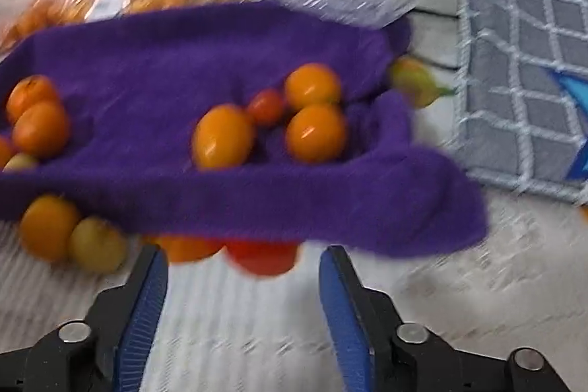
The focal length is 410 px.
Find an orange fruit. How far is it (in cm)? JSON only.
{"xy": [318, 135], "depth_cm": 20.9}
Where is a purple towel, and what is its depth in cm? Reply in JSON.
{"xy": [134, 82], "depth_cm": 32.2}
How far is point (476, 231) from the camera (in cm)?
16.9
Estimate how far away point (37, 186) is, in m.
0.20
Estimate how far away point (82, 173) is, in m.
0.19
